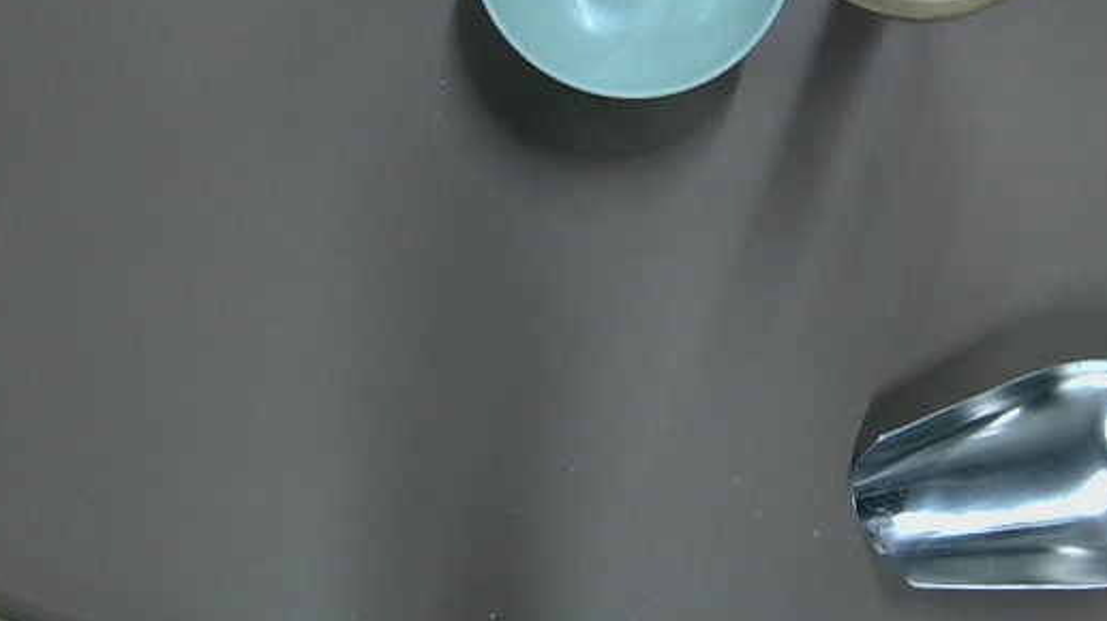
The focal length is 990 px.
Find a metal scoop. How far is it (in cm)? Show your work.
Location: (1078, 474)
Edges: (1064, 365), (1064, 587)
Size in the image = 587 − 365 = 222 px
True size ≈ 9.5 cm
Depth = focal length × true size / size in the image = 990 × 9.5 / 222 = 42.4 cm
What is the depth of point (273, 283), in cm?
45.7
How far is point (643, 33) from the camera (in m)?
0.450
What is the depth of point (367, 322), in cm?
45.7
